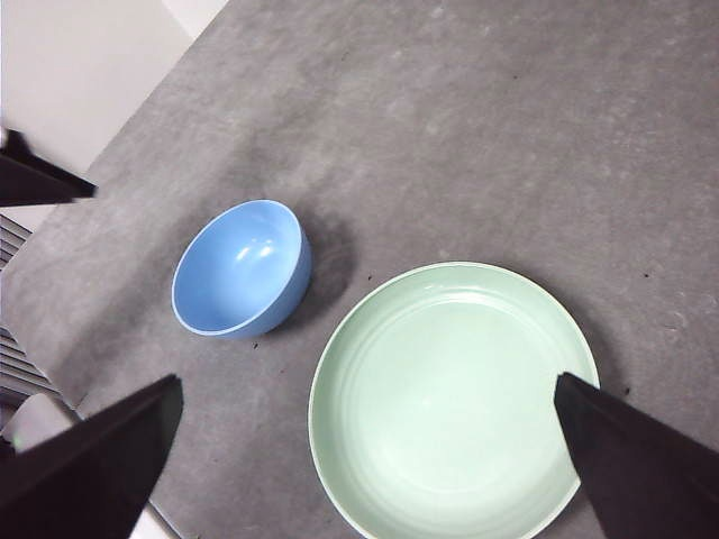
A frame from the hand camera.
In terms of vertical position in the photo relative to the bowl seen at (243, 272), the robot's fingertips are further down.
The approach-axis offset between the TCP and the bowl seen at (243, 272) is 0.36 meters.
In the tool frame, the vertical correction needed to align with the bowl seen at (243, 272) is 0.11 meters down.
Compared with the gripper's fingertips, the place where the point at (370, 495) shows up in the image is lower.
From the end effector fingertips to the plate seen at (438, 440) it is 0.24 meters.
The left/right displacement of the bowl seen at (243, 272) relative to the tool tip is 0.12 meters to the left.
